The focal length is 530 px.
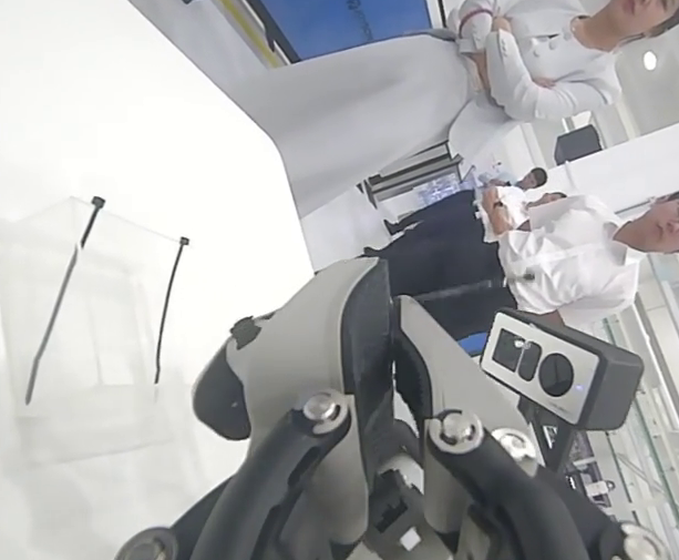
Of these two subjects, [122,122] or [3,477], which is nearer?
[3,477]

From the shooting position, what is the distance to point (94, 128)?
35.8cm

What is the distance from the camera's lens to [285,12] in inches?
100.81

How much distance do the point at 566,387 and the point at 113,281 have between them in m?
0.27

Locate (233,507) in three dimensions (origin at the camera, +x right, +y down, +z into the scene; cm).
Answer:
(-1.5, 3.3, 7.6)

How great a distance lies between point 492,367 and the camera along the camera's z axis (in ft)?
0.77

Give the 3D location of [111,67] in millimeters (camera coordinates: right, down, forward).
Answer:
(-170, -158, 396)

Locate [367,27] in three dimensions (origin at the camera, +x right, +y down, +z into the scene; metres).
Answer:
(0.145, -1.312, 2.686)

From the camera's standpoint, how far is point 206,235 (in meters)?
0.47

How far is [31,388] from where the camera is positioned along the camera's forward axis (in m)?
0.25

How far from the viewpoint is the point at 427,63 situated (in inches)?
53.70

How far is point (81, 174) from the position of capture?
333 millimetres

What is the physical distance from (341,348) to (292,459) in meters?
0.03

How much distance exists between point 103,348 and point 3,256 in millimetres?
76

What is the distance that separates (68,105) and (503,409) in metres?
0.34

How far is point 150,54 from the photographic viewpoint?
45.4 cm

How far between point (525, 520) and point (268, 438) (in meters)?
0.04

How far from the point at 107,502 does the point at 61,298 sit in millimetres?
109

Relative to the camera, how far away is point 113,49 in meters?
0.41
